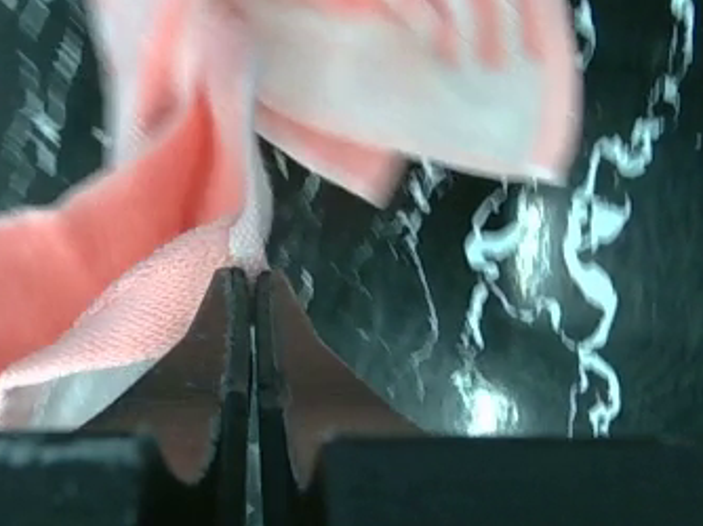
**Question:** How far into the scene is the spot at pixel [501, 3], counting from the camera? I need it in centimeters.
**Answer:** 34.6 cm.

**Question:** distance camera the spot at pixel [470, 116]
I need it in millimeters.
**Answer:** 349 mm.

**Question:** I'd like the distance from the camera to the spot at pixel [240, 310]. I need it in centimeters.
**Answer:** 12.3 cm.

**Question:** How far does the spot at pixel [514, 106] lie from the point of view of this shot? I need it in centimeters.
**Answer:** 35.0 cm.

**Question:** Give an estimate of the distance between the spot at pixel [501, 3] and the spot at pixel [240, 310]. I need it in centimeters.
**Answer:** 26.4 cm.

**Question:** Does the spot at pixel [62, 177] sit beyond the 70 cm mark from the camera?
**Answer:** No.

